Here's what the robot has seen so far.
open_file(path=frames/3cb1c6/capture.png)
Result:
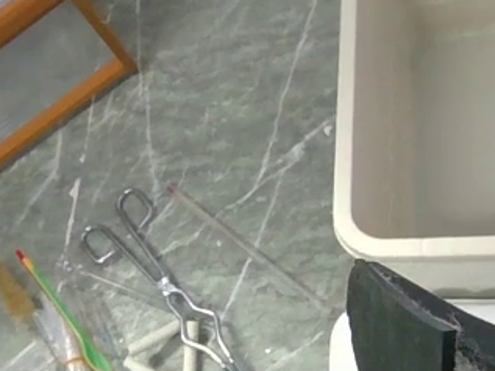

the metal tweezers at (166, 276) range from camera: 24 inches
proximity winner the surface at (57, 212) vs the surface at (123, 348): the surface at (123, 348)
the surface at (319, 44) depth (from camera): 26 inches
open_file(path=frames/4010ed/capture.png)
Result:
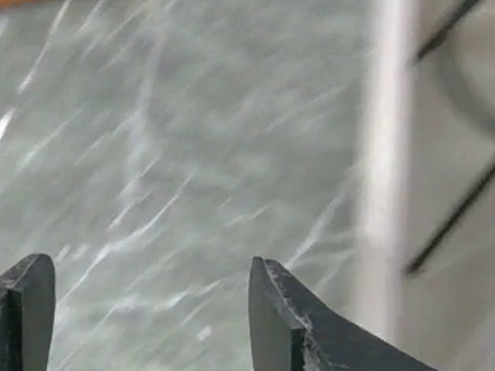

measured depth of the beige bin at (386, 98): 10 inches
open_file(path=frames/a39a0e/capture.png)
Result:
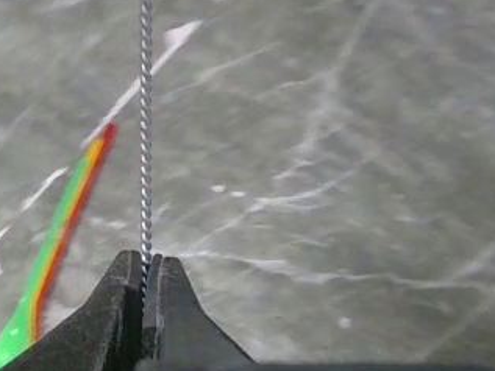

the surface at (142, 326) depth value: 4 inches
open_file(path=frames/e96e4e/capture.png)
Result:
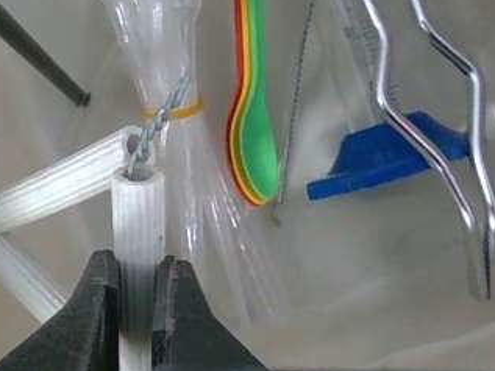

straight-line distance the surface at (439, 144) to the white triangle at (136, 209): 4 inches
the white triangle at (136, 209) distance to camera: 5 inches
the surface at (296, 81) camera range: 9 inches
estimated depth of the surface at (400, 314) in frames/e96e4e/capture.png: 10 inches
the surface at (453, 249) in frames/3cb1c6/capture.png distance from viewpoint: 15 inches
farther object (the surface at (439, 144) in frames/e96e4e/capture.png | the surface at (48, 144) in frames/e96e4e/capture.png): the surface at (48, 144) in frames/e96e4e/capture.png
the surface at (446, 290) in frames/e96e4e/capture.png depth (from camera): 10 inches
